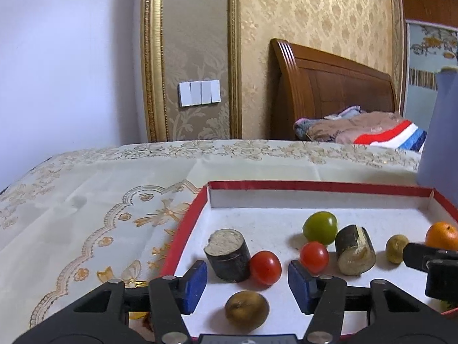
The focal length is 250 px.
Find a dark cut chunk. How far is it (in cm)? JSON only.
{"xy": [229, 259], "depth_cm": 18.7}
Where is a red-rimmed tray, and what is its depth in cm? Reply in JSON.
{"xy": [184, 231], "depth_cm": 21.7}
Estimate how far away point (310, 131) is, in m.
1.039
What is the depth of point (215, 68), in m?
0.854
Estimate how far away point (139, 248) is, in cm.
23.8
